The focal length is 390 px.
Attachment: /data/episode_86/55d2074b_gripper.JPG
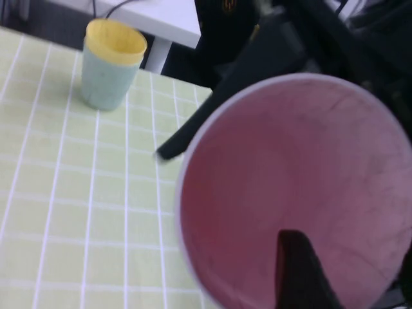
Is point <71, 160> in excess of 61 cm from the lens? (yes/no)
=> no
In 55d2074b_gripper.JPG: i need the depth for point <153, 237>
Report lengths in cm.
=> 39.0 cm
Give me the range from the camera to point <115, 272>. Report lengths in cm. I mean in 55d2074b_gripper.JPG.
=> 35.2 cm
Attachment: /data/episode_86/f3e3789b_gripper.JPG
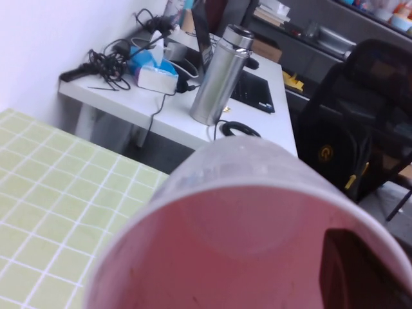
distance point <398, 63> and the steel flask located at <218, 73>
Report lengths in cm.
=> 96.6 cm
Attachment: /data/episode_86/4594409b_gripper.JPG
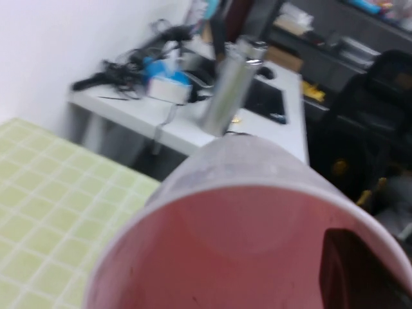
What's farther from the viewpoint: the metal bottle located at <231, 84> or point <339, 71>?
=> point <339, 71>
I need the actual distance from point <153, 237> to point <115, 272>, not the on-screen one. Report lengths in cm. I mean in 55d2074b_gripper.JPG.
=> 5.3 cm
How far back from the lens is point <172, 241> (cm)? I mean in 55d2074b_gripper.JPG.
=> 39.4 cm
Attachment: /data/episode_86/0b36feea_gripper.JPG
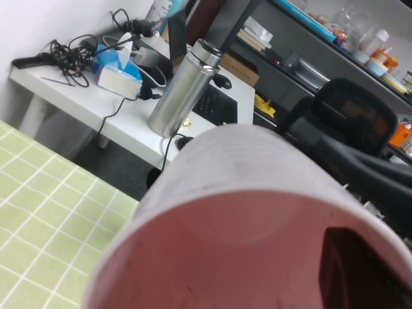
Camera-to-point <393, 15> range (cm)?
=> 212.9 cm
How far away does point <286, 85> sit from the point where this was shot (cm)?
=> 220.6 cm
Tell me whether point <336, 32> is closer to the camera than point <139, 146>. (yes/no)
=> no
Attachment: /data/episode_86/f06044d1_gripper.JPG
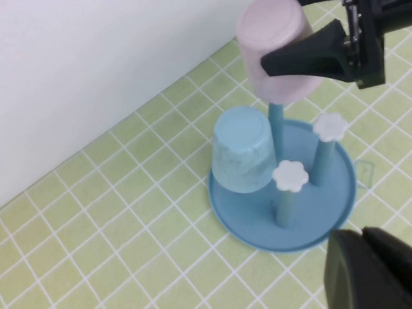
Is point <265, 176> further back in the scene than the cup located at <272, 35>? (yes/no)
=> yes
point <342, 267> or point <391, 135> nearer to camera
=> point <342, 267>
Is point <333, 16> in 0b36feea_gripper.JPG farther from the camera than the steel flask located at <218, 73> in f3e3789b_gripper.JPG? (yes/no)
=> yes
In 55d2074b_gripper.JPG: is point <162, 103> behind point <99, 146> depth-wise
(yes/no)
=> yes
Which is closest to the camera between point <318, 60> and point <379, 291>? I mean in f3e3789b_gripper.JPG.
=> point <379, 291>
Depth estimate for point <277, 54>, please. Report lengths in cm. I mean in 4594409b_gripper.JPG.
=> 220.8 cm
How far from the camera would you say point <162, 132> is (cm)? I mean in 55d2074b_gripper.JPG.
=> 50.5 cm
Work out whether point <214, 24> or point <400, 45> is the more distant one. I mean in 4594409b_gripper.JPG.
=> point <400, 45>
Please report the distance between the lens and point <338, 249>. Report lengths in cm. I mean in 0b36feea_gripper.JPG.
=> 10.2 cm
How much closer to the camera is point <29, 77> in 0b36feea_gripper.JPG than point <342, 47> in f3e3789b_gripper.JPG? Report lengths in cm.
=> 167.7 cm
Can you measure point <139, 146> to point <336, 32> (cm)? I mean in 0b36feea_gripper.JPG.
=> 184.7 cm
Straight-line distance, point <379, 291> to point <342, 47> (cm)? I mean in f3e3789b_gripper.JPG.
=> 258.8 cm
